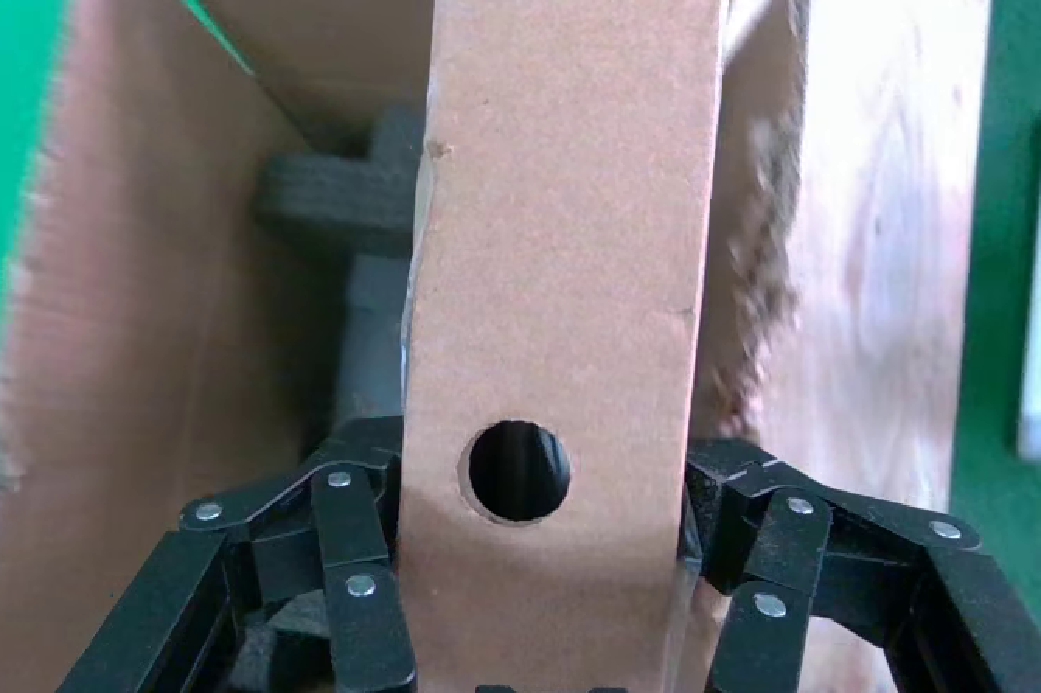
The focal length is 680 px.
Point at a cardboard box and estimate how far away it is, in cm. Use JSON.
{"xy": [560, 233], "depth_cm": 11.7}
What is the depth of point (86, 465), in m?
0.361
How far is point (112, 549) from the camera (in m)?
0.390
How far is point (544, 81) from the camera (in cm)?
11.7
